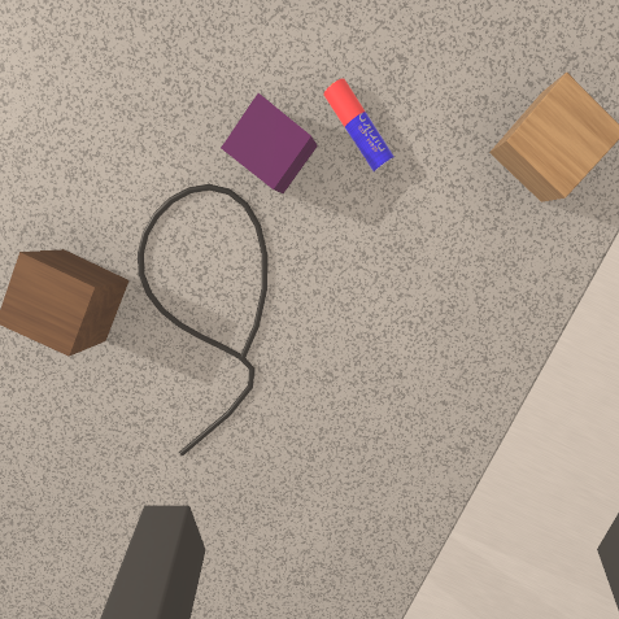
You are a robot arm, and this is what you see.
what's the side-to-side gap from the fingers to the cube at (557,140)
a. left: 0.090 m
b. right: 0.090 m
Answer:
b. right: 0.090 m
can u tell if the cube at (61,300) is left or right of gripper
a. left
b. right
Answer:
a. left
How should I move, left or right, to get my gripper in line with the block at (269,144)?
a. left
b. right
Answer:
a. left
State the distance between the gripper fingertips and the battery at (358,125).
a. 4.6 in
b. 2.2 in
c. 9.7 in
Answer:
c. 9.7 in
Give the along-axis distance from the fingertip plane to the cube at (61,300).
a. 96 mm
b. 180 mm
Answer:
b. 180 mm
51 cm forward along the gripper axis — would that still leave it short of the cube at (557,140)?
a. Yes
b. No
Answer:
b. No
